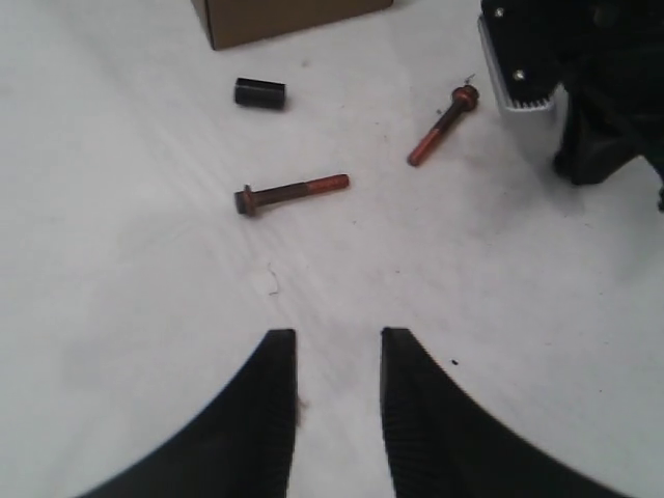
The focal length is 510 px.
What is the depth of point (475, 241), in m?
0.325
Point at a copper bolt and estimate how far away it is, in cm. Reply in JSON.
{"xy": [443, 127], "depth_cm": 35.3}
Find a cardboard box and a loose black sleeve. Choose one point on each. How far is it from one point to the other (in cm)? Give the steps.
Cardboard box: pixel (279, 20), depth ~ 37.8 cm
Loose black sleeve: pixel (260, 92), depth ~ 34.7 cm
Gap across the image ~ 6.2 cm
Depth gap = 37.8 - 34.7 = 3.1 cm
Total distance = sqrt(gap across the image**2 + depth gap**2) = sqrt(6.2**2 + 3.1**2) = 6.9 cm
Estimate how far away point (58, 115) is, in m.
0.341
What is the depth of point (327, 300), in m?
0.299
